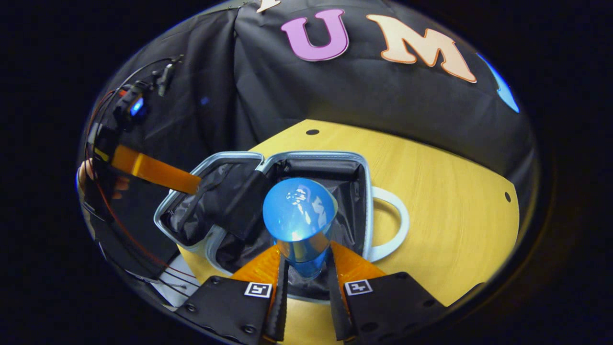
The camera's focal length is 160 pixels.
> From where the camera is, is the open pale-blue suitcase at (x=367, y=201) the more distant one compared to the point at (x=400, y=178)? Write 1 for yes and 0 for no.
0
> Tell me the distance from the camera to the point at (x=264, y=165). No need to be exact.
33 centimetres
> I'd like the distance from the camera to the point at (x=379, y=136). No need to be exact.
52 centimetres
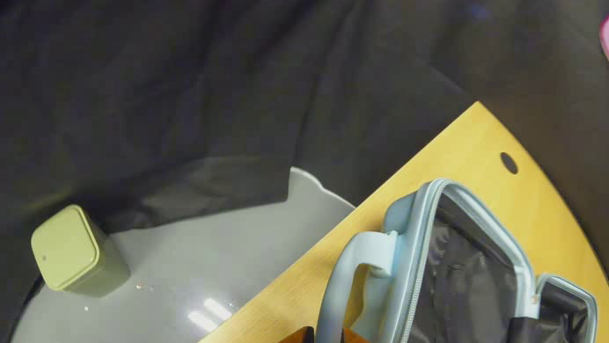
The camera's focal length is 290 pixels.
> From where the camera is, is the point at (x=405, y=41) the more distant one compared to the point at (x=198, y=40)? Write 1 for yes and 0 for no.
1
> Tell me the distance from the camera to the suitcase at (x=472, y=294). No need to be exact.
23 centimetres
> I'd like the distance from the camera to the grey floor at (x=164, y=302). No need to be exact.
68 centimetres
